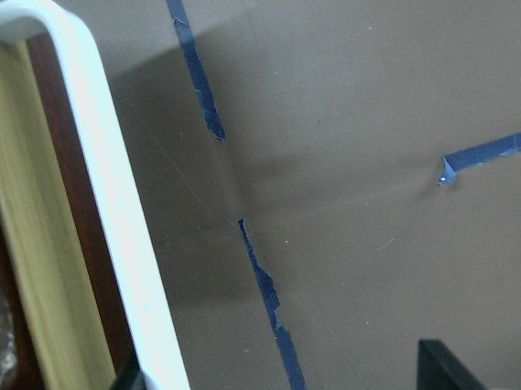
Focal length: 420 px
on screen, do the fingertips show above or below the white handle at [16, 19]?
Below.
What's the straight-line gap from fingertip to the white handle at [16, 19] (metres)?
Around 0.159 metres.
